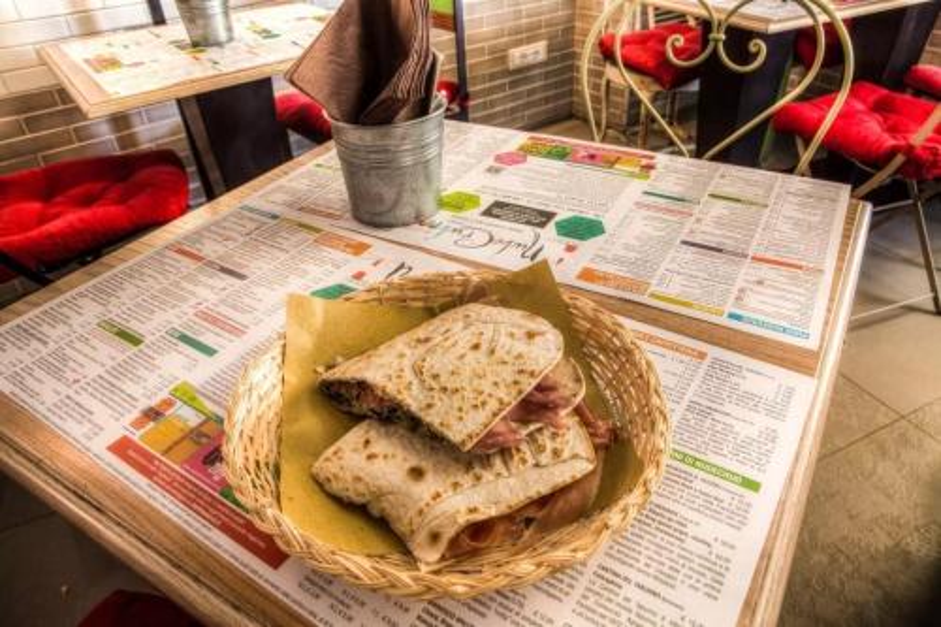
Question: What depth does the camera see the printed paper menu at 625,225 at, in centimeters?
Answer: 63.7 cm

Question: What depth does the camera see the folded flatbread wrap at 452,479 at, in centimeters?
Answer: 36.6 cm

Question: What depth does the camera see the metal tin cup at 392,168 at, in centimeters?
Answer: 60.3 cm

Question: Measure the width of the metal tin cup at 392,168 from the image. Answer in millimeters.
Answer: 99 mm

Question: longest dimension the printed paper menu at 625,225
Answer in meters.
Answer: 0.475 m

